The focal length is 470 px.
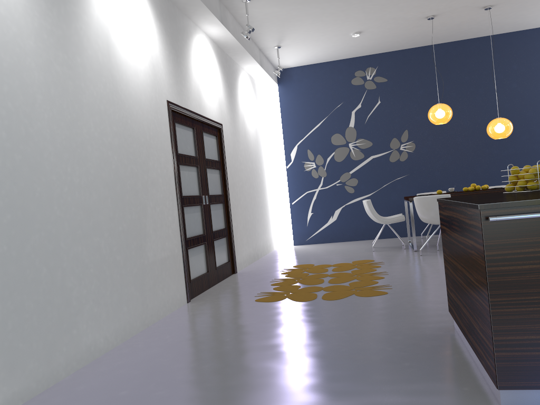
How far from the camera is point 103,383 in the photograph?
2.69 metres

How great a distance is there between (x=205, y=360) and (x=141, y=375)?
15.4 inches

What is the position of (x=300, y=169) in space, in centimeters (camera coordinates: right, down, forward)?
(61, -65, 920)

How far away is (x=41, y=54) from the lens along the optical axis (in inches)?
115

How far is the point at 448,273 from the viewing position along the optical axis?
2.99m

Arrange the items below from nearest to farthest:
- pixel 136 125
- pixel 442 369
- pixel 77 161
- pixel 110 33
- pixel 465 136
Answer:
pixel 442 369
pixel 77 161
pixel 110 33
pixel 136 125
pixel 465 136

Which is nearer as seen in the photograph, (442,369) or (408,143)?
(442,369)

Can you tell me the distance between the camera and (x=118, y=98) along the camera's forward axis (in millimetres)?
3788

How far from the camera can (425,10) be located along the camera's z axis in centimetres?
687

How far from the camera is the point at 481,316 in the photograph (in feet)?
6.83

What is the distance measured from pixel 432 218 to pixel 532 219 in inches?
176

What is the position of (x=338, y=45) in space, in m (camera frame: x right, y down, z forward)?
(1.19, -2.72, 8.09)

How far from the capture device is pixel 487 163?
27.8 feet

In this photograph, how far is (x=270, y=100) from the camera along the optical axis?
31.5ft

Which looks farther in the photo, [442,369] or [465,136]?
[465,136]

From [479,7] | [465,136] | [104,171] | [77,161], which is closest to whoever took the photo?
[77,161]

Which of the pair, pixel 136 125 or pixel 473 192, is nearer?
pixel 136 125

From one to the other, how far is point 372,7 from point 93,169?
16.0 ft

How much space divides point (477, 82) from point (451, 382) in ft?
24.6

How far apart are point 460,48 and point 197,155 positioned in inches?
226

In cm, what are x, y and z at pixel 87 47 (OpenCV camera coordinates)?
(-134, -113, 343)

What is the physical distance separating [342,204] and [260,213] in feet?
6.05

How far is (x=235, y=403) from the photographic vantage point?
2.25 meters
